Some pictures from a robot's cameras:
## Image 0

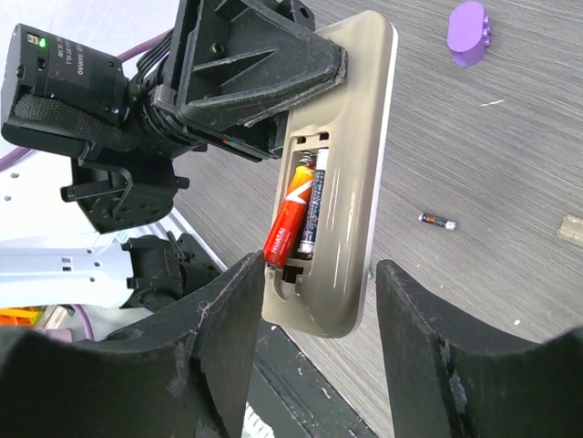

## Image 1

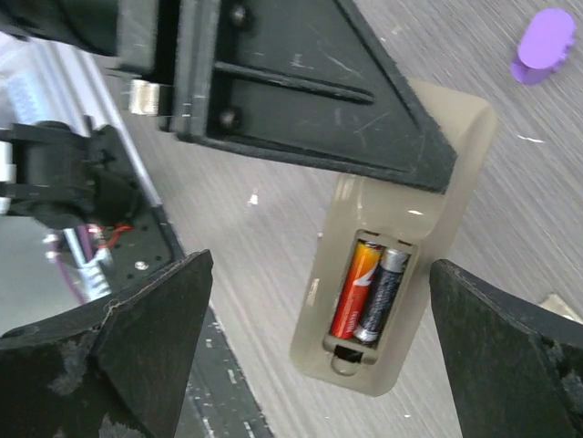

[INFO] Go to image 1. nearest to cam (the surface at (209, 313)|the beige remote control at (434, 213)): the beige remote control at (434, 213)
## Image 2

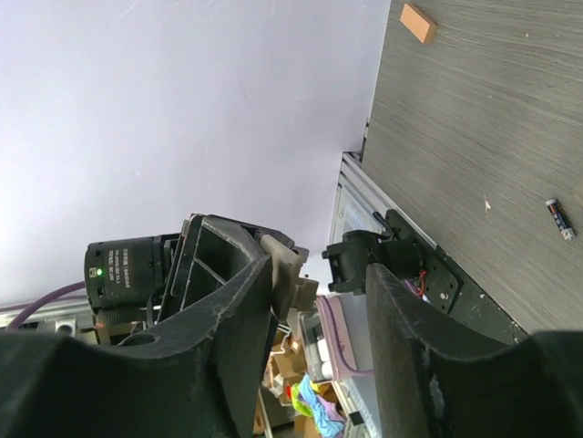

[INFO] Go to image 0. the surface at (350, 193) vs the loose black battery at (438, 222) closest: the surface at (350, 193)
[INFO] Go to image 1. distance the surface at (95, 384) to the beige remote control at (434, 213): 110 millimeters
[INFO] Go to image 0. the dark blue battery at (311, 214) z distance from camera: 156 millimeters
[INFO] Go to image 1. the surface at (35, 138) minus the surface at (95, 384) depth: 279 millimeters
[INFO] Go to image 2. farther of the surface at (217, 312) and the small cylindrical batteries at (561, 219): the small cylindrical batteries at (561, 219)
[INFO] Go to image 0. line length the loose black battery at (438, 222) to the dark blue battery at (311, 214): 310 millimeters
